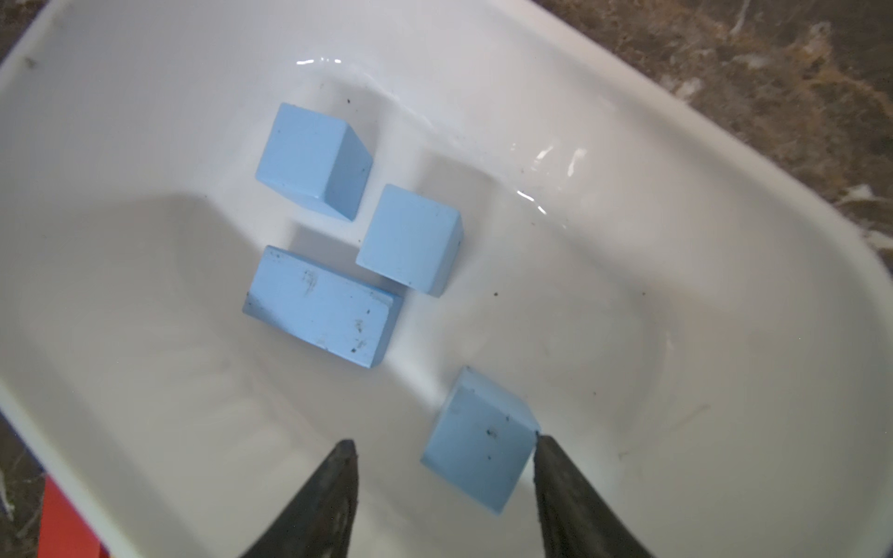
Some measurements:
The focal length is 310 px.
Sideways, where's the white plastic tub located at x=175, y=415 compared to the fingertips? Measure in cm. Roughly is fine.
9 cm left

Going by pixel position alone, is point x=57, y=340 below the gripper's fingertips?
no

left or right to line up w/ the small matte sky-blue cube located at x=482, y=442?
right

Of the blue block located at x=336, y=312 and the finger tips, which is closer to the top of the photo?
the blue block located at x=336, y=312

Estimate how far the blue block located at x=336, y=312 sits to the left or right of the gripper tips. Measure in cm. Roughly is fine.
5 cm left

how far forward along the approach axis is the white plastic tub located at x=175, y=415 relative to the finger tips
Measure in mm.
10 mm

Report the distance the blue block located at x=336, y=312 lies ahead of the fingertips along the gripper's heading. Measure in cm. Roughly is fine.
5 cm

